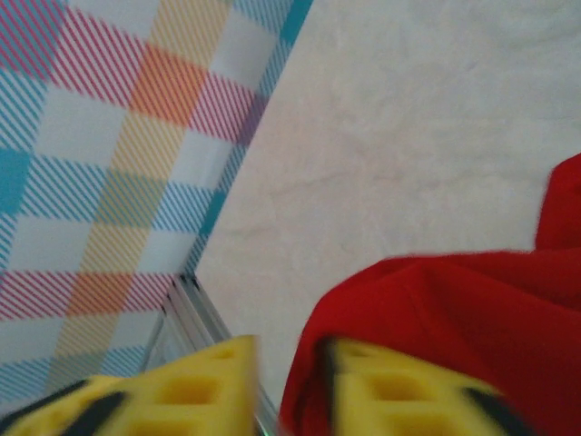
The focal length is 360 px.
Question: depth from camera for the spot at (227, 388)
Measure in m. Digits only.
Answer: 0.064

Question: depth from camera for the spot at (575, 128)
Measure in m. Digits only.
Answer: 0.248

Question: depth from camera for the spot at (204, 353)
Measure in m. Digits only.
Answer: 0.080

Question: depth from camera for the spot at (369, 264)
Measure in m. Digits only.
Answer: 0.355

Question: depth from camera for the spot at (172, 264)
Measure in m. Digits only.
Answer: 0.626

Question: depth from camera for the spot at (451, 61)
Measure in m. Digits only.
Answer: 0.318

